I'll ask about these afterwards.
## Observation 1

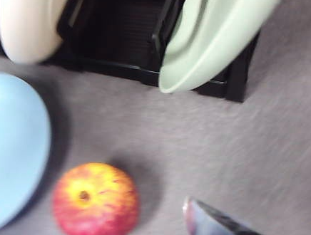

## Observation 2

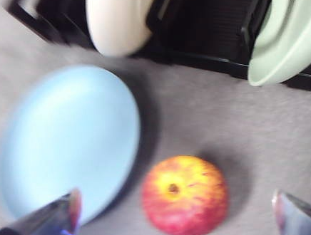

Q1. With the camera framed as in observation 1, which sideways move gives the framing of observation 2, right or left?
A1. Left

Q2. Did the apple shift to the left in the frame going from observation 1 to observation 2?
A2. No

